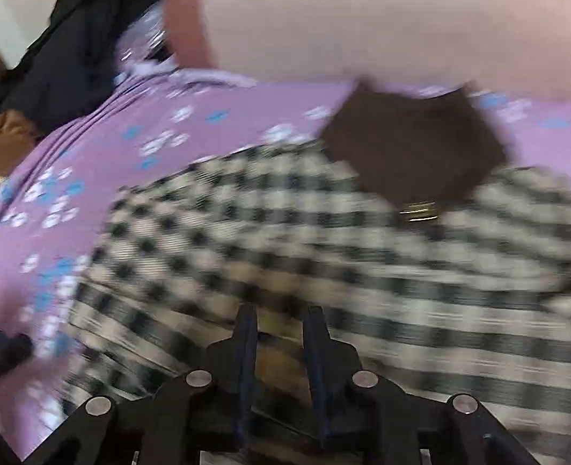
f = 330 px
Is the spot at (369, 338) nearer the camera than the spot at (208, 147) is? Reply YES or NO. Answer: YES
Checking: how far is the spot at (337, 31) from my camera right now? Answer: 36.4 centimetres
How far into the scene is the spot at (411, 41), counting from the camera? Answer: 34.3 centimetres
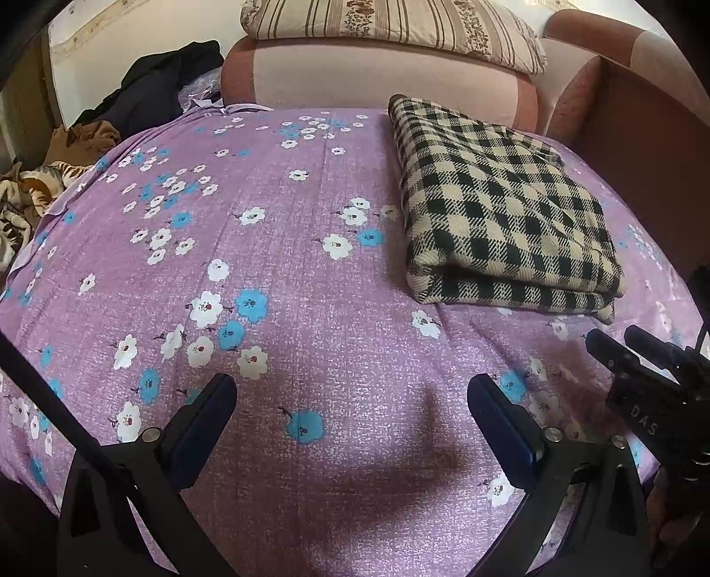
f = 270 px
Is the spot at (295, 401) nearer the camera than the spot at (292, 170) is? Reply YES or NO. Answer: YES
Checking: how far is the spot at (264, 361) from my camera right now? Answer: 15.0 centimetres
How far into the scene is the spot at (352, 202), counting from the camera? Answer: 24.8 centimetres
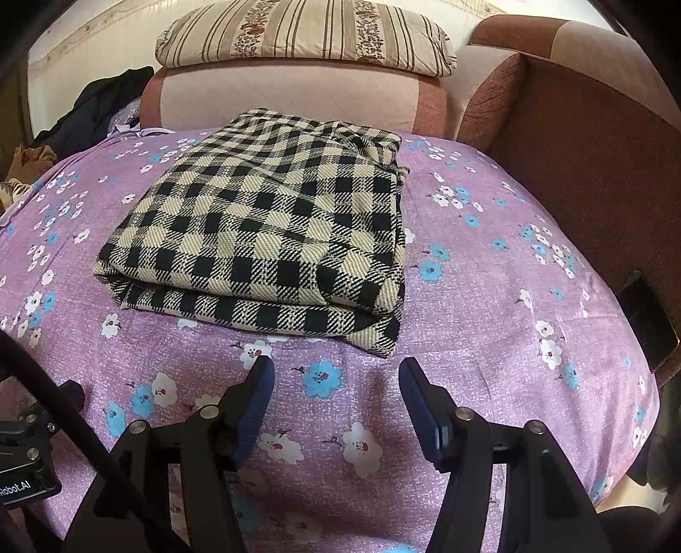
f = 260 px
Is the spot at (126, 207) nearer the camera than the spot at (395, 316) is? Reply YES or NO. Answer: NO
Checking: how far is the spot at (377, 230) from my camera right now? Answer: 16.4 centimetres
How far into the scene is the spot at (434, 438), counting from the camera? Answer: 7.0 centimetres
